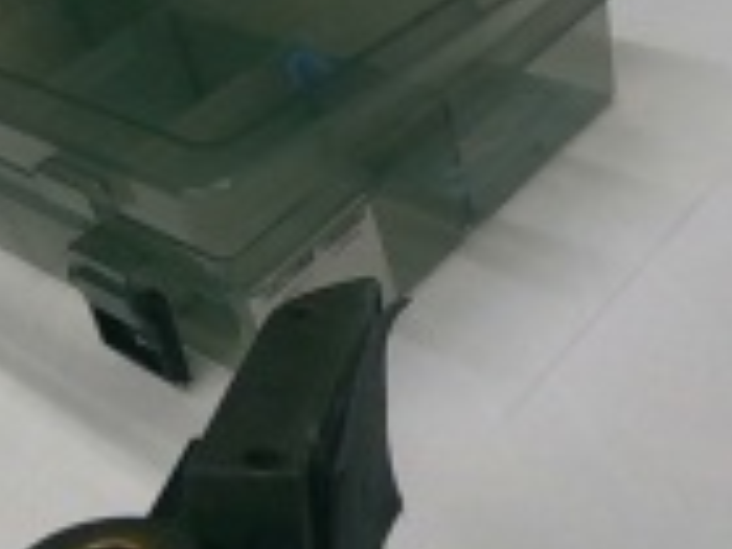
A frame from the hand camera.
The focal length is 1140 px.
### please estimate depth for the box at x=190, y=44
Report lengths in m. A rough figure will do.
0.30

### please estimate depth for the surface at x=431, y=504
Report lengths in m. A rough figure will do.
0.21

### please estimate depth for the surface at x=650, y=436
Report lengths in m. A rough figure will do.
0.21

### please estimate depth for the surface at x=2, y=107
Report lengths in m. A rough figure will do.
0.26

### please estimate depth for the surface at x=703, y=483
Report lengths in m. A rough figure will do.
0.20

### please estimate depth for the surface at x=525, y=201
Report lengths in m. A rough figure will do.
0.28

